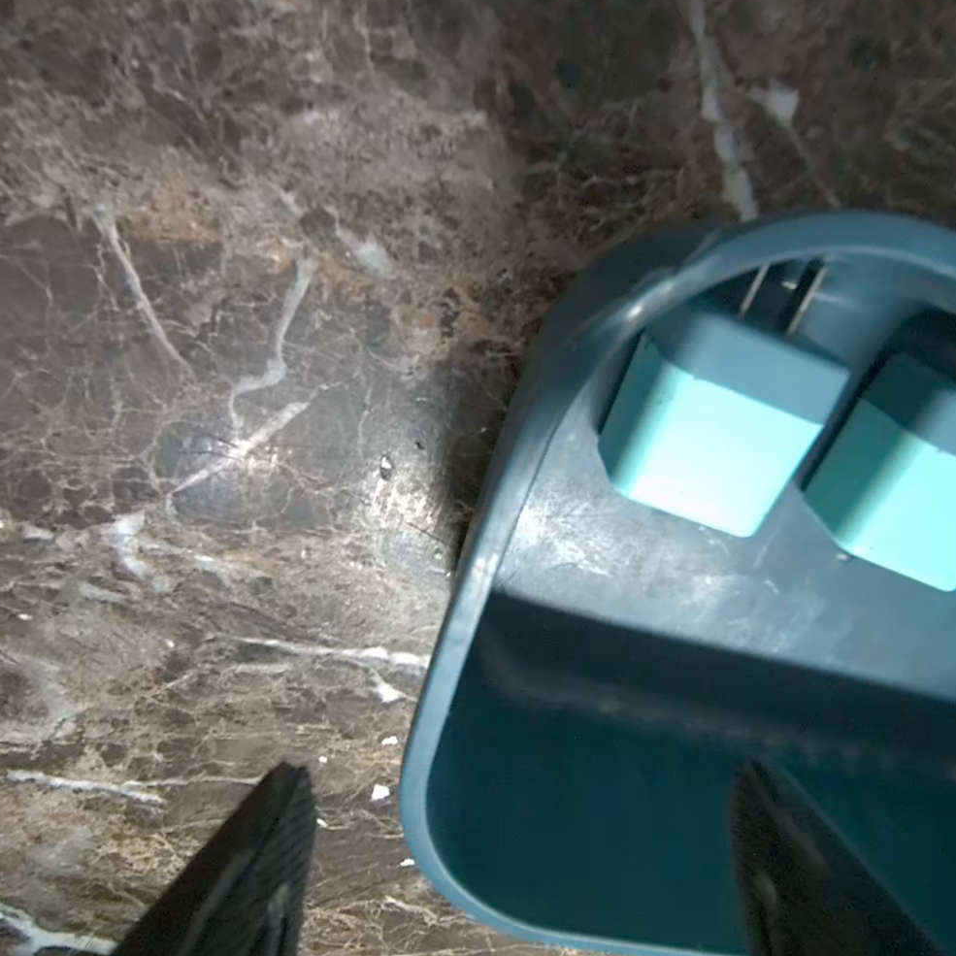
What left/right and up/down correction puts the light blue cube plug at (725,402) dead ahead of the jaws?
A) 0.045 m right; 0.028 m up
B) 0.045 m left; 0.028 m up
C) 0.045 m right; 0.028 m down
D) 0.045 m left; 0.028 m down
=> A) 0.045 m right; 0.028 m up
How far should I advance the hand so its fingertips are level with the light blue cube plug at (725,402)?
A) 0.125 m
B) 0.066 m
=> B) 0.066 m
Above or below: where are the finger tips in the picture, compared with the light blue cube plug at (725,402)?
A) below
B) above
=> A) below
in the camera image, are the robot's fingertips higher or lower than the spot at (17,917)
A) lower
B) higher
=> B) higher
